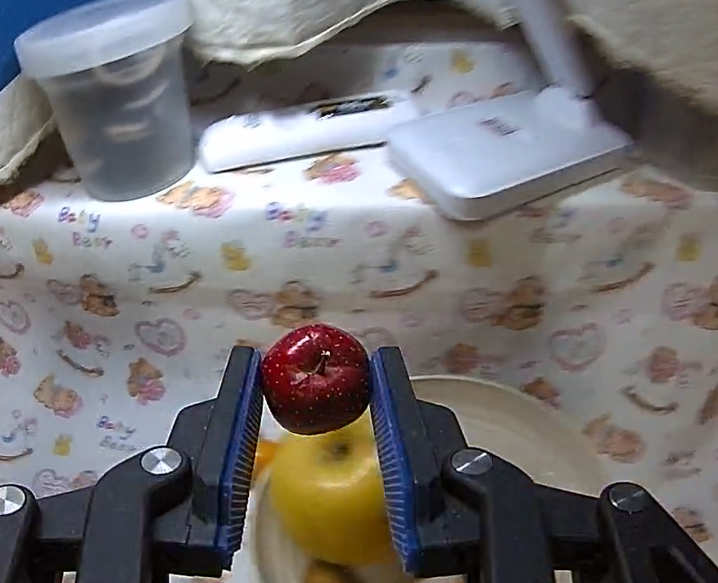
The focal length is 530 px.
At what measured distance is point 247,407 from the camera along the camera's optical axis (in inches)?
3.94

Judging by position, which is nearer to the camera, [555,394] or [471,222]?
[471,222]

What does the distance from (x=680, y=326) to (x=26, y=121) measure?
423mm

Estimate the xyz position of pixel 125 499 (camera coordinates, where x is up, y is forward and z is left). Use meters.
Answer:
(-0.033, 0.070, 0.034)

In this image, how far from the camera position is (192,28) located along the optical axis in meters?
0.264

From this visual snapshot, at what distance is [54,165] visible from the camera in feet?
1.037

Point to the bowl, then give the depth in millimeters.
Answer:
(521, 419), 306 millimeters

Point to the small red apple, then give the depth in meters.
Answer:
[316,389], 0.112 meters

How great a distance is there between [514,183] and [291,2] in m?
0.144

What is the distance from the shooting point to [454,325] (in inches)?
11.95

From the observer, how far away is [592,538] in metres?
0.071

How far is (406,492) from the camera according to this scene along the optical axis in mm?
78

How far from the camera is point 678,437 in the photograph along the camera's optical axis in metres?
0.291

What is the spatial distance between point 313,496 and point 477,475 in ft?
0.511

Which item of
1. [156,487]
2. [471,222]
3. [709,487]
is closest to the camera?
[156,487]

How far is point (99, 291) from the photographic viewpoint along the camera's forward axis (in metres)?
0.307

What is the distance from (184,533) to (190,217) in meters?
0.225

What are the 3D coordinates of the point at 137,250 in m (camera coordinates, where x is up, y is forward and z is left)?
(0.022, 0.280, 0.126)

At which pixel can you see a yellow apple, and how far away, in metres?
(329,505), 0.216 metres
